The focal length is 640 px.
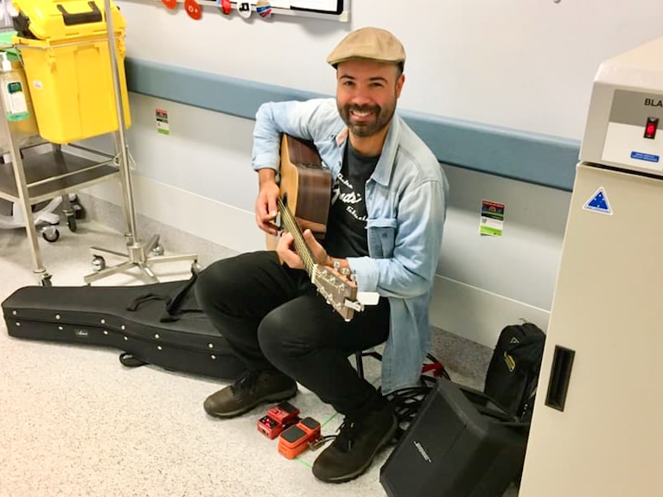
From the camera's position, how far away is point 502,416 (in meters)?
1.62

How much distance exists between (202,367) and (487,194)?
3.58ft

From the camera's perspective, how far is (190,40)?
2.51 meters

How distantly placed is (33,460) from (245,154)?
132 cm

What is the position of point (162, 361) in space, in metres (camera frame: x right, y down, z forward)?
(-0.58, 0.39, 2.18)

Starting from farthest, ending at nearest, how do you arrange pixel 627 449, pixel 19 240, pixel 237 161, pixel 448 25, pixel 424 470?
pixel 19 240 → pixel 237 161 → pixel 448 25 → pixel 424 470 → pixel 627 449

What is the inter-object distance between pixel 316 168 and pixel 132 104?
136cm

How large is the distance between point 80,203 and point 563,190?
246 centimetres

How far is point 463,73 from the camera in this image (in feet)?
6.13

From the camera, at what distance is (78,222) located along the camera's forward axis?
3264 mm

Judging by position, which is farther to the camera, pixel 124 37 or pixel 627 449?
pixel 124 37

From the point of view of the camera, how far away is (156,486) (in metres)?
1.74

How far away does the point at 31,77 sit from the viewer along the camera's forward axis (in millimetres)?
2347

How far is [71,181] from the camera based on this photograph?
2.71 metres

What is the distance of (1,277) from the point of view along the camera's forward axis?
2.75 meters

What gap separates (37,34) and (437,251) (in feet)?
5.27

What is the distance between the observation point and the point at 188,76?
2.49m

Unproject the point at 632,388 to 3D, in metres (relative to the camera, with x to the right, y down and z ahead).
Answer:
(0.51, 0.24, 1.08)

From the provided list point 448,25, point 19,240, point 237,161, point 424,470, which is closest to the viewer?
point 424,470

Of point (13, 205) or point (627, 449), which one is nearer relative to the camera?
point (627, 449)

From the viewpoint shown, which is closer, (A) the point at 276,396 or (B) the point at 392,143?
(B) the point at 392,143

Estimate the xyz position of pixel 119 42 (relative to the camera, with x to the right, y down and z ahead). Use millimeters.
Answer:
(-841, -817, 2517)

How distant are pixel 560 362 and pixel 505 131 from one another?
0.85 m
